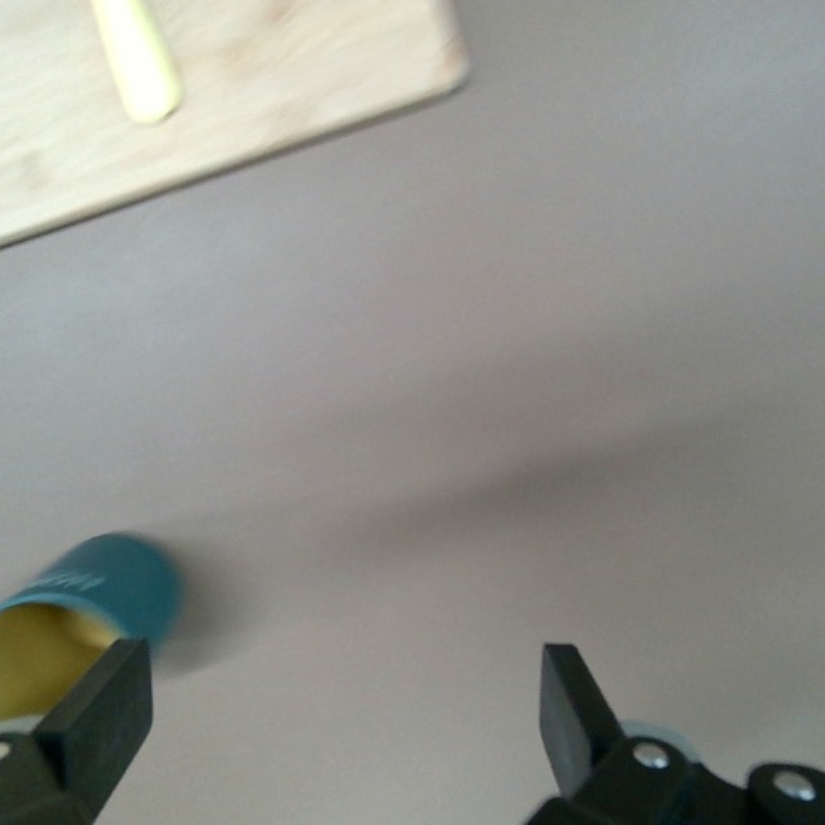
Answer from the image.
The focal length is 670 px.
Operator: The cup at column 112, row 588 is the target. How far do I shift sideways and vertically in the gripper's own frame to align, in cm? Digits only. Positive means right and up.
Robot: (-13.5, -5.1)
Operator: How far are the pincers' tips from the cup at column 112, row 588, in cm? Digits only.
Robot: 22.7
